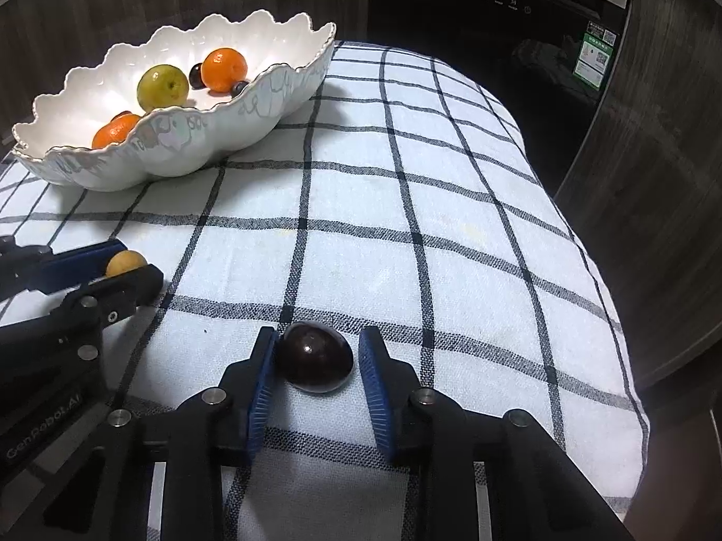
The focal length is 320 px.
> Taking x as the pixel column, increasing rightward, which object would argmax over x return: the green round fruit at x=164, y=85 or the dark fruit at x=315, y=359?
The dark fruit
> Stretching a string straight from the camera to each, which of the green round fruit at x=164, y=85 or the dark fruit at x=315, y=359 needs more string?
The green round fruit
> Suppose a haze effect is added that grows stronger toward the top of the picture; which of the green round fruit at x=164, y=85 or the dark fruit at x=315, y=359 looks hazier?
The green round fruit
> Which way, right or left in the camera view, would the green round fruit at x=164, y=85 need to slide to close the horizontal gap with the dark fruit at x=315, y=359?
Right
